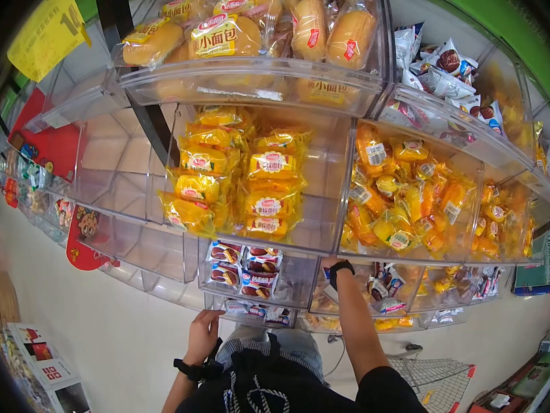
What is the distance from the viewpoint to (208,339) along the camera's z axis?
34.8 cm

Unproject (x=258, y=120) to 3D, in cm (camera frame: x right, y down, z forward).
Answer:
(-3.5, -17.4, 40.3)

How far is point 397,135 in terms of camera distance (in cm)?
40.3

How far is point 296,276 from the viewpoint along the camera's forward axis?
2.482 ft

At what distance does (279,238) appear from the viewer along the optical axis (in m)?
0.375

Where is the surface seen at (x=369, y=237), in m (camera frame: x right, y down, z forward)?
(0.182, 0.061, 0.377)

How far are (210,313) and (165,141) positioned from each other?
0.345 metres

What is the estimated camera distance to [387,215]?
33.6 centimetres

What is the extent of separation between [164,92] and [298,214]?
0.948 ft

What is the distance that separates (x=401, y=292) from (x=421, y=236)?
0.320 metres

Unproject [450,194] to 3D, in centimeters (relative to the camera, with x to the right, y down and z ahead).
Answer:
(36.3, -2.8, 32.7)

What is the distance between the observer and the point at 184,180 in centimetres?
31.1

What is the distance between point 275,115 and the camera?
40.1cm

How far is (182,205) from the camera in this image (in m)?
0.303

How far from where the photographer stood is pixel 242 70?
172mm
